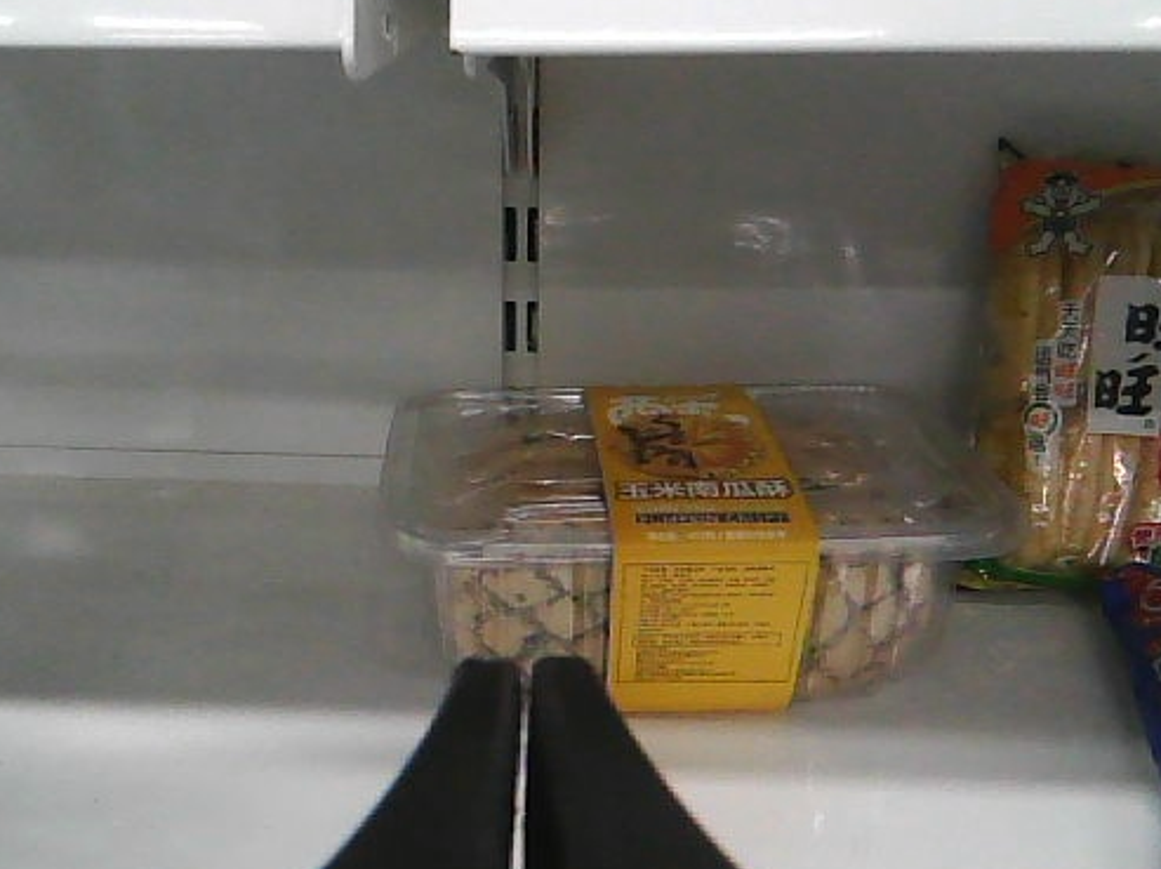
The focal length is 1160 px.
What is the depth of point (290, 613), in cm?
53.1
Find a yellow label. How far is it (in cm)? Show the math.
Location: (712, 526)
Opposite edges: (613, 554), (817, 539)
Size in pixels = √((817 - 613)² + (554 - 539)²) = 205 px
Physical size ≈ 7.4 cm
Depth = focal length · physical size / size in pixels = 1160 · 7.4 / 205 = 41.9 cm
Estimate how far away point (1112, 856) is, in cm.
39.7
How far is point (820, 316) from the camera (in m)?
0.610
